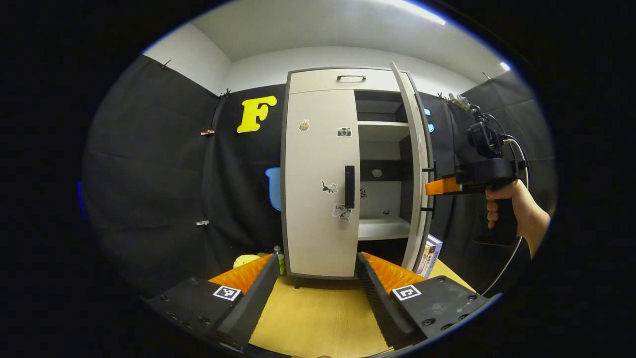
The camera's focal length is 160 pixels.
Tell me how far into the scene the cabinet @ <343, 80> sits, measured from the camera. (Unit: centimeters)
50.3
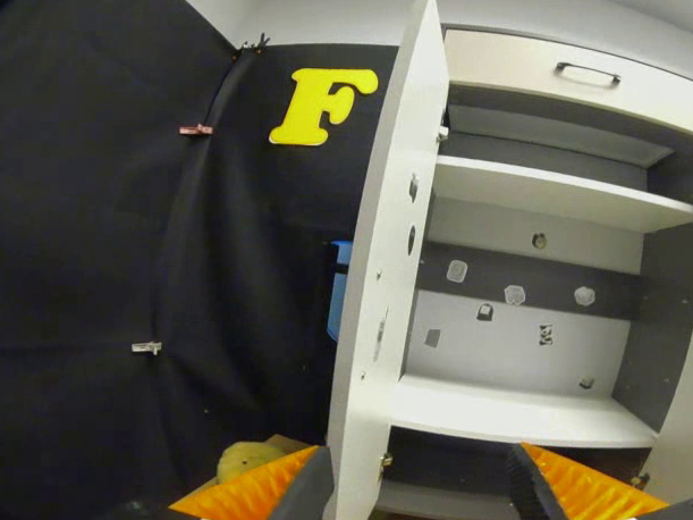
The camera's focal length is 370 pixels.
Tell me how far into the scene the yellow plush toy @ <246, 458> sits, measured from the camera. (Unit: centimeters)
64.4
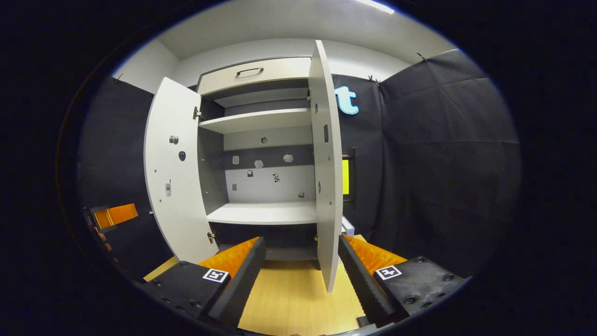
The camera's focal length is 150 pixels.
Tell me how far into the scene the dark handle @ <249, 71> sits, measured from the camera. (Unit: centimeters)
45.5
